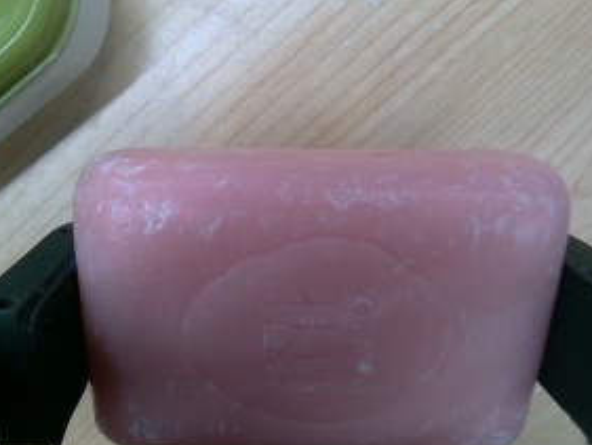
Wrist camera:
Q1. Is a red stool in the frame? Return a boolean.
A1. False

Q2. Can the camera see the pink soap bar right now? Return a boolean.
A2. True

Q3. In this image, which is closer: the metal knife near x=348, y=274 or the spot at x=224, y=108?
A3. Not in this picture.

